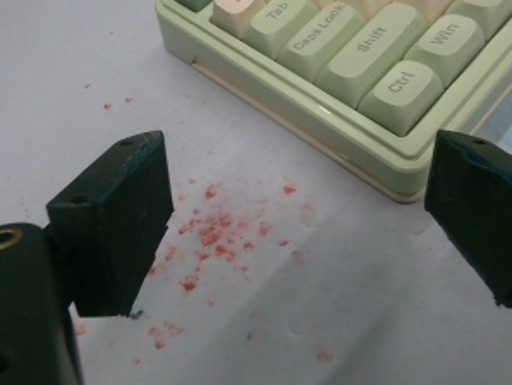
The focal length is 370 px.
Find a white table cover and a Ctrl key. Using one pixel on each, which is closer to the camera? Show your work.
White table cover: pixel (26, 83), depth ~ 21.5 cm
Ctrl key: pixel (402, 90), depth ~ 11.5 cm
Compare the depths: 11.5 < 21.5
Closer to the camera: Ctrl key
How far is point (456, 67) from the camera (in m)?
0.118
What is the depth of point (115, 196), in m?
0.076
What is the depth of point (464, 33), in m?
0.119
